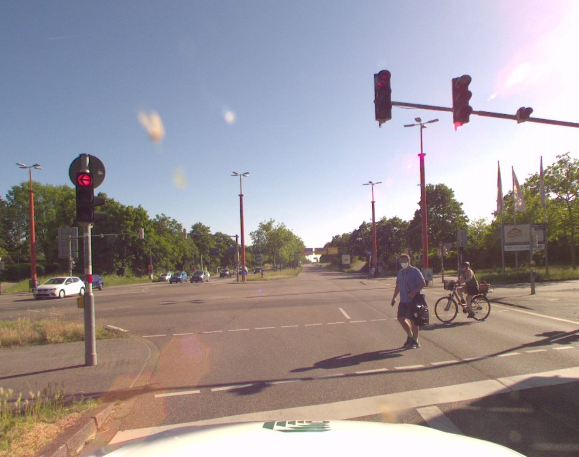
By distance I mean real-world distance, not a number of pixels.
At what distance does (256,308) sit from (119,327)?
217 inches

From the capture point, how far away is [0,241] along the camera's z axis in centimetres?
7932

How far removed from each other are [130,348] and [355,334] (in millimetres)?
4922

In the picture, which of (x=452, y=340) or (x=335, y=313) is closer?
(x=452, y=340)

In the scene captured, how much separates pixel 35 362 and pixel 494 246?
72829mm

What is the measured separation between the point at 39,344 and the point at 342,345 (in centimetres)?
670

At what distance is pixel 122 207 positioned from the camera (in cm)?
6631

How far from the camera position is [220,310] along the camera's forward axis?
49.9 ft

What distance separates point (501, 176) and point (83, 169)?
35441 mm

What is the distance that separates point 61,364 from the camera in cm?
670

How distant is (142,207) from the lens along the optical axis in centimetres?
6717

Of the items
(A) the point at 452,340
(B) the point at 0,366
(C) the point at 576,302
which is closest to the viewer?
(B) the point at 0,366

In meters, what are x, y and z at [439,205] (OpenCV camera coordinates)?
(23.94, -3.39, 65.60)

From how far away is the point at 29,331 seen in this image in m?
9.24

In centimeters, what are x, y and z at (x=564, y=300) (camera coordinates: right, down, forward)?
(1089, 283, 1598)

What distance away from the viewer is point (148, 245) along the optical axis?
72.2 metres

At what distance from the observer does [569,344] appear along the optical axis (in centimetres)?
759

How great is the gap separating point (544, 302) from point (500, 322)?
607 centimetres

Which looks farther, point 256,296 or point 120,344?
point 256,296

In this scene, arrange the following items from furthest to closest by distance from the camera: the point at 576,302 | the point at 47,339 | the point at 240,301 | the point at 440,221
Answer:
the point at 440,221 > the point at 240,301 > the point at 576,302 > the point at 47,339

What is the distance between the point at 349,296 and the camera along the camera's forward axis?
20618 millimetres

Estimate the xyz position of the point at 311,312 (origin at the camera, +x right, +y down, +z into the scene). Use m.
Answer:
(0.74, 2.87, 13.87)

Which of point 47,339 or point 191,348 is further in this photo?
point 47,339
